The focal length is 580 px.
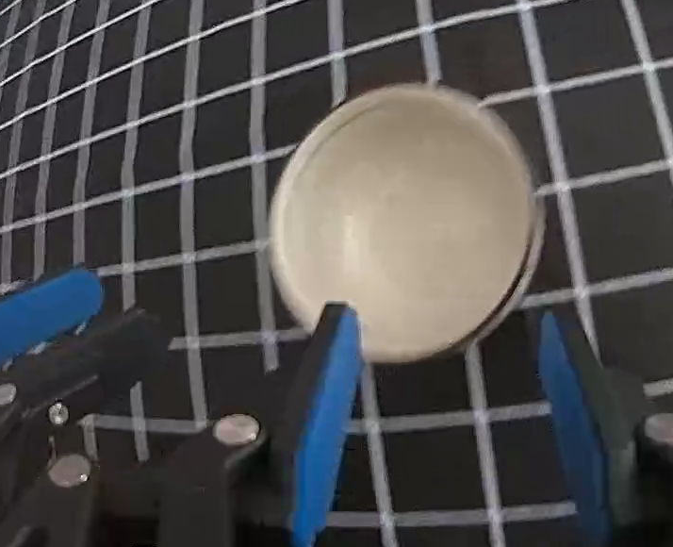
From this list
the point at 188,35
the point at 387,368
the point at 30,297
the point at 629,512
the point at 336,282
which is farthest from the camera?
the point at 188,35

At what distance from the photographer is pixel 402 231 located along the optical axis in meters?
0.230

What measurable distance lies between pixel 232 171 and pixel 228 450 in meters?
0.246

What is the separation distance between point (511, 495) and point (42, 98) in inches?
16.60

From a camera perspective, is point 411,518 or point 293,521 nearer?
point 293,521

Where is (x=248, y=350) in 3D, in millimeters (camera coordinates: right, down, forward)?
(-45, 40, 293)

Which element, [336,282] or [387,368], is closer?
[336,282]

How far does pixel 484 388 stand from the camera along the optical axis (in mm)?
237

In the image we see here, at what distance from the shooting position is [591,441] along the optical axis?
7.7 centimetres

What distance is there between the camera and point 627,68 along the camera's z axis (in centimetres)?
22.0

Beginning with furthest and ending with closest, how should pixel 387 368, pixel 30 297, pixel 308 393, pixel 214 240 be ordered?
pixel 214 240, pixel 387 368, pixel 30 297, pixel 308 393

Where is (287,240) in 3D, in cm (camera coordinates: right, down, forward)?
(-1.9, -1.2, 22.3)

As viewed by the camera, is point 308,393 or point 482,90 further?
point 482,90

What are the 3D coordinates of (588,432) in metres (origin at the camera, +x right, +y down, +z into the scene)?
(0.036, 0.025, 0.079)

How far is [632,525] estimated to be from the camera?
0.062 m

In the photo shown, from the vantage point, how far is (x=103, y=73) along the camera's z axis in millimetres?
374

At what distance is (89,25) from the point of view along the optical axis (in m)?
0.393

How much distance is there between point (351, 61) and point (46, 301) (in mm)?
196

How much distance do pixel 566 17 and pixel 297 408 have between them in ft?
0.756

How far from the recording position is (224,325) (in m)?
0.301

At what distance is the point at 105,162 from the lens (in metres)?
0.358

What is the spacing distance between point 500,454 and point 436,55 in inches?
7.35

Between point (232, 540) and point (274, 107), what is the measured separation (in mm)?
266
